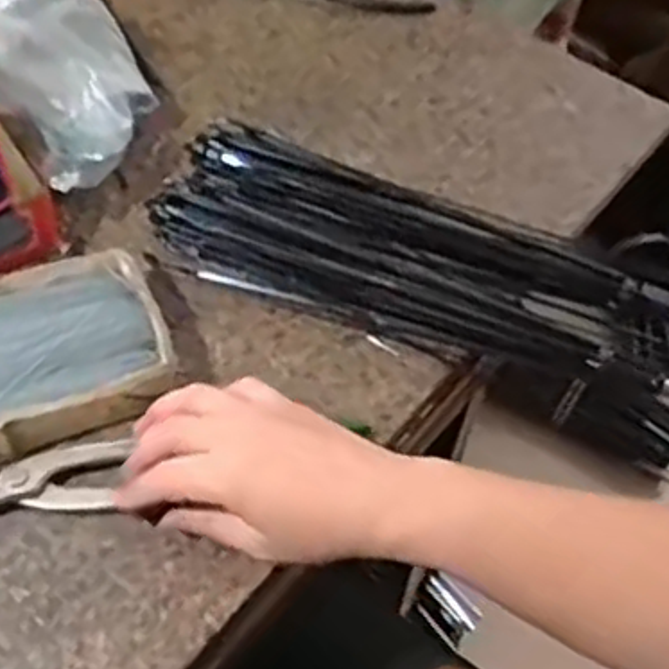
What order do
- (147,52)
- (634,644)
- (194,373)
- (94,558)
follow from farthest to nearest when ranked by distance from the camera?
(147,52), (194,373), (94,558), (634,644)

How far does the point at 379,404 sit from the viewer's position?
1.813 feet

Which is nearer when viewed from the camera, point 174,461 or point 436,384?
point 174,461

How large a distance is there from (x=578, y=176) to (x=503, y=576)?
12.20 inches

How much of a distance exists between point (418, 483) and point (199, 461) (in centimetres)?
9.6

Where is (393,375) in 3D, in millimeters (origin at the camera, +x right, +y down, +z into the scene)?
(32, 23, 565)

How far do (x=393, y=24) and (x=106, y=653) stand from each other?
1.576ft

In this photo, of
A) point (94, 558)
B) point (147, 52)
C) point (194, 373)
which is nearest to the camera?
point (94, 558)

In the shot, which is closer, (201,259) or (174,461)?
(174,461)

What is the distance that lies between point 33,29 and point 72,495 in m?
0.275

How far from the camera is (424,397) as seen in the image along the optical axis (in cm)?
56.7

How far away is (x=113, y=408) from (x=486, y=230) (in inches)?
9.89

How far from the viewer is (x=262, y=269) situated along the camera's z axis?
59.2 centimetres

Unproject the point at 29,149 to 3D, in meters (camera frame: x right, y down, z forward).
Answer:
(-0.170, -0.103, 0.577)

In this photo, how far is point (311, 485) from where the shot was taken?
1.472 ft

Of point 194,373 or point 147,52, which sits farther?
point 147,52

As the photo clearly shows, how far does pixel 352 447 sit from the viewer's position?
1.521ft

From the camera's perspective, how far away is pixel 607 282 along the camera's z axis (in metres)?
0.597

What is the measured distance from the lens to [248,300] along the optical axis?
0.585 m

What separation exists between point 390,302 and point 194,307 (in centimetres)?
11.0

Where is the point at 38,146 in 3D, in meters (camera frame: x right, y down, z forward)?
(-0.164, -0.104, 0.573)

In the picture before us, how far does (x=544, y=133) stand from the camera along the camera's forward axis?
68.9 cm

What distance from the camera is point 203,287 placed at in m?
0.587
